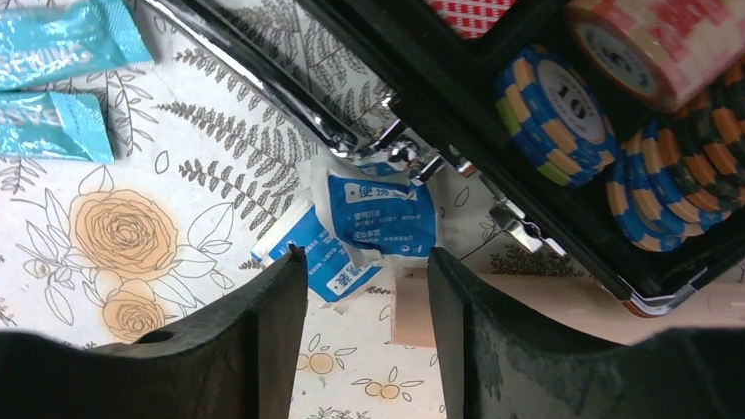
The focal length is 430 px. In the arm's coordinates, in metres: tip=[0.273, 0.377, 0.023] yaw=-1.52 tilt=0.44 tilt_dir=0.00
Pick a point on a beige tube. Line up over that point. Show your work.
Beige tube: at (731, 304)
Going straight down, the gripper lands at: (366, 244)
Gap right in the picture ≈ 0.130 m
Gap up in the picture ≈ -0.019 m
Picture right, in the arm's axes = (cos(yaw), sin(yaw)) = (cos(-1.52), sin(-1.52)) = (0.051, -0.999)
Picture up, in the arm's axes = (-sin(yaw), cos(yaw)) = (0.999, 0.051)
Move = gap right * picture right + gap up * picture up = 0.130 * (0.051, -0.999) + (-0.019) * (0.999, 0.051) = (-0.012, -0.131) m
New position = tip + move = (0.273, 0.377) + (-0.012, -0.131) = (0.261, 0.246) m
Distance to move = sqrt((-0.012)^2 + (-0.131)^2) = 0.132 m
Lined up to begin with (within 0.02 m)? 0.132 >= 0.02, so no
